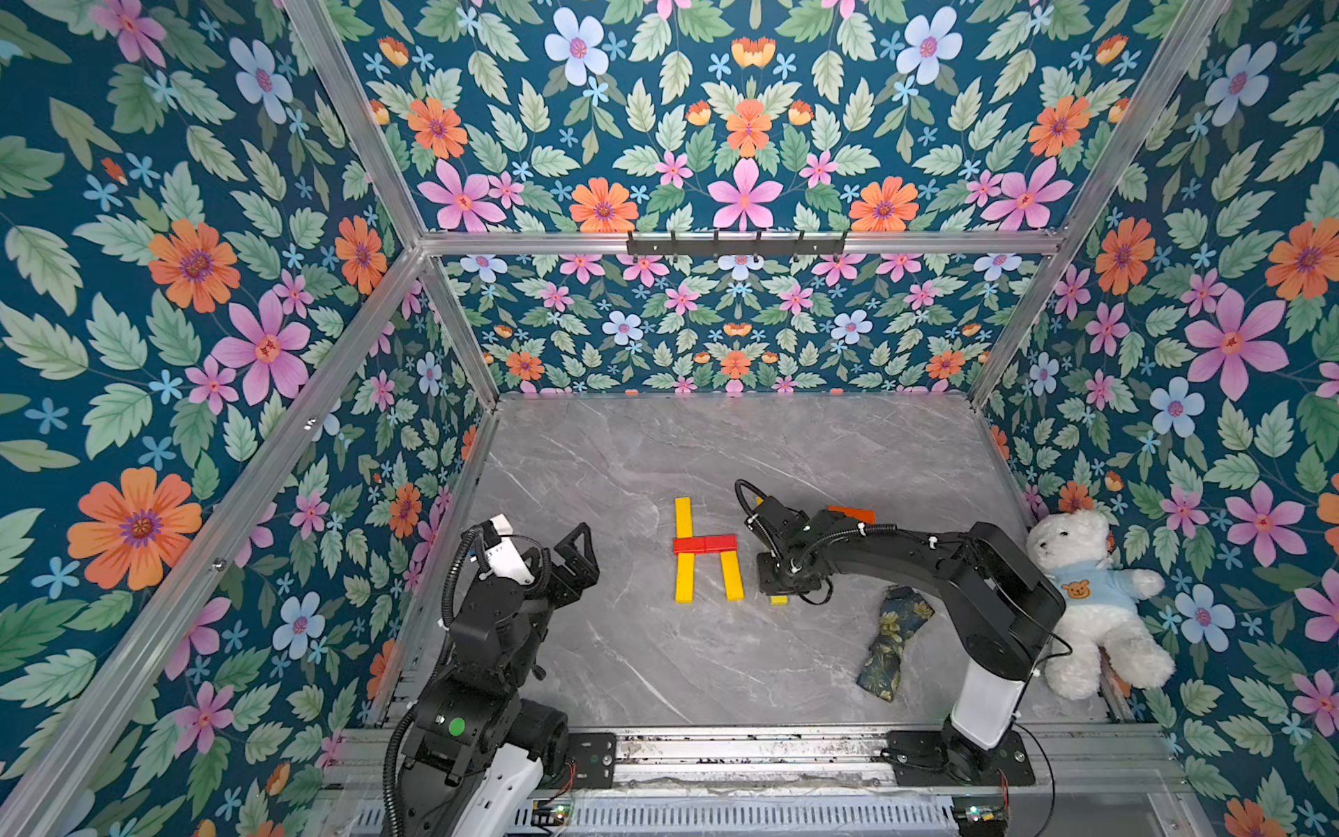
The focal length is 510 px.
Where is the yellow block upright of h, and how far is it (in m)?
(683, 507), 1.021 m
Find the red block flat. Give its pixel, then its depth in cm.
(681, 545), 98.2 cm
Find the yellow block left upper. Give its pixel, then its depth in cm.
(685, 580), 91.7 cm
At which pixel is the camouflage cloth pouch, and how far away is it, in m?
(881, 667), 0.811 m
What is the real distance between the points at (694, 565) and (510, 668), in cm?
45.4
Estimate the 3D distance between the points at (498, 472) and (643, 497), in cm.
32.3
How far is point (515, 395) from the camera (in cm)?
126.5
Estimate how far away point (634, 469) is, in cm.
109.5
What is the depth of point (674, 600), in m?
0.907
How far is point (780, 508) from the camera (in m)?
0.759
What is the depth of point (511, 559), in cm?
60.5
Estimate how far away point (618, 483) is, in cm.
107.3
